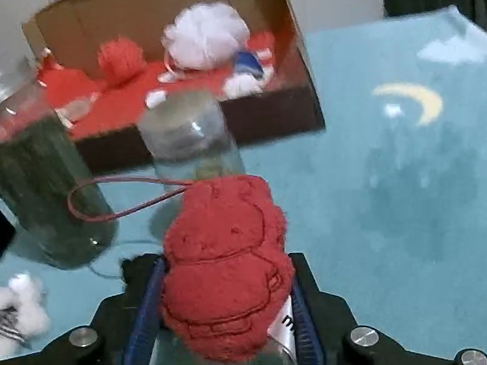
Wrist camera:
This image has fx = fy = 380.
### Splitting the image with a vertical line between the red plush toy and the green-filled jar, is the green-filled jar in the right or left part? Format: JSON
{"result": "left"}

### Starting from the middle of the photo, should the arm slide right or left to avoid the green-filled jar? Format: JSON
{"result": "right"}

### If a robot cleared objects in order of distance from the camera, farthest first, would the green-filled jar be cleared before the red plush toy? Format: JSON
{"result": "yes"}

